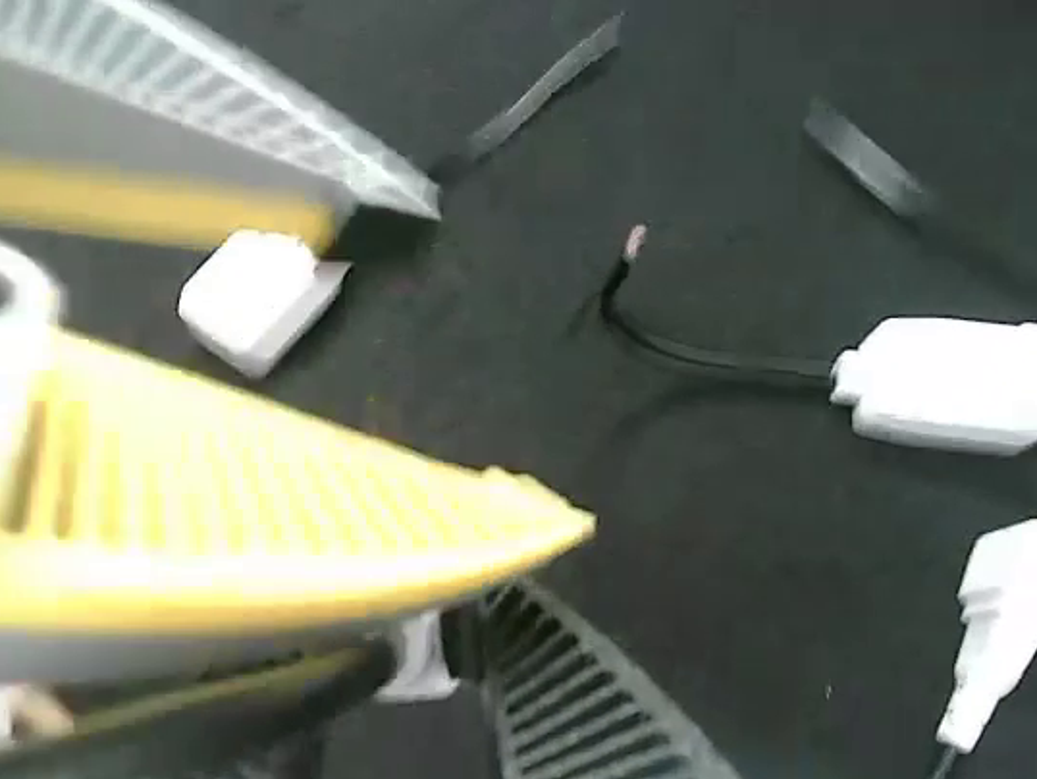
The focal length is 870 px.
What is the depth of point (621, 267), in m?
0.28
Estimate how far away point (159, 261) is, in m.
0.28
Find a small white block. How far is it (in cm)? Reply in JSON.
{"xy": [257, 299], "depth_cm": 25.4}
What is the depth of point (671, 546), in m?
0.25
